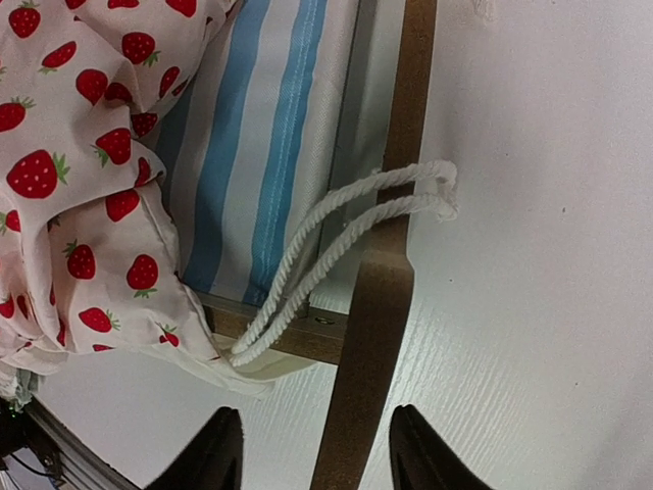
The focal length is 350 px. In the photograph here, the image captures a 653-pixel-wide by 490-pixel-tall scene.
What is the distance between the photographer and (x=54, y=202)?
10.7 centimetres

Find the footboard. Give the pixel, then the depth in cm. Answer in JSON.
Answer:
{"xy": [380, 296], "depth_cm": 9.8}

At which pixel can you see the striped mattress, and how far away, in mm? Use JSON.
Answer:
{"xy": [265, 133], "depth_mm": 172}

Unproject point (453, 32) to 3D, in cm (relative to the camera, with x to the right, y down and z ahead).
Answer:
(9.0, -14.3, 19.3)

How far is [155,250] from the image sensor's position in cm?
13.9

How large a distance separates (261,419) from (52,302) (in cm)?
18.5

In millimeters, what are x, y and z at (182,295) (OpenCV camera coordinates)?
(-59, 21, 142)

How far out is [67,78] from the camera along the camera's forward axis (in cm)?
10.1

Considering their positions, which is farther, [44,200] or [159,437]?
[159,437]

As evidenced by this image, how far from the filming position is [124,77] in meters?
0.124

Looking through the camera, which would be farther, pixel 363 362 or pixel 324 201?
pixel 324 201

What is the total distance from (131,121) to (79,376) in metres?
0.327

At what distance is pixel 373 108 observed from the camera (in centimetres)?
21.1

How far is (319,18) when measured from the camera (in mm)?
159

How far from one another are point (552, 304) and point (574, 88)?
144mm

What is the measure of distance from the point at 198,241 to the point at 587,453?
316mm

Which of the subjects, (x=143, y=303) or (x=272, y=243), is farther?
(x=272, y=243)

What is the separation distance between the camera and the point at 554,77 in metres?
0.177

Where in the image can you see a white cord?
(352, 219)

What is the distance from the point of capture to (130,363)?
0.288 m
